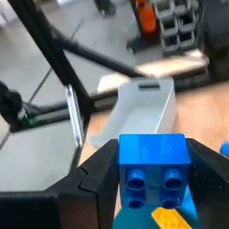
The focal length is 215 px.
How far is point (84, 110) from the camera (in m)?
0.591
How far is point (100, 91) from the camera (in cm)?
68.3
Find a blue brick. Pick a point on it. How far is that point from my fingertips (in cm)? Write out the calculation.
Where the fingertips would meet: pixel (150, 147), depth ≈ 10.9 cm
Blue brick: pixel (152, 168), depth ≈ 8.9 cm
Ahead = object depth - fingertip depth = 8.9 - 10.9 = -2.0 cm
Right of the fingertips ≈ -0.1 cm
Down from the fingertips ≈ 0.6 cm
Total distance = sqrt(ahead^2 + right^2 + down^2) = sqrt((-2.0)^2 + (-0.1)^2 + 0.6^2) = 2.1 cm
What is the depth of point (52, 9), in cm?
552.5
